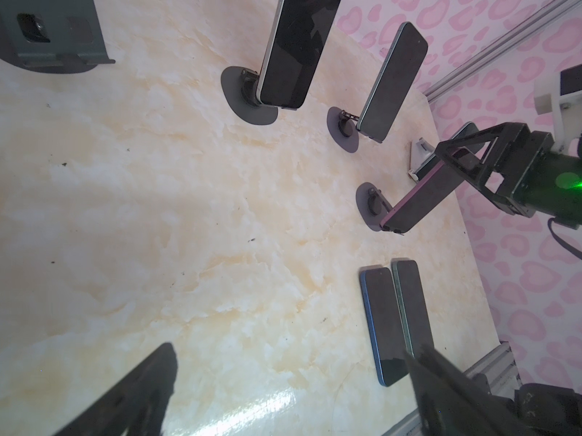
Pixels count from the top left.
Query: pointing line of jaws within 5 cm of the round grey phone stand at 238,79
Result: Nope.
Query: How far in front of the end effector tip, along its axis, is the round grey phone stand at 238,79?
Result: 31.0 cm.
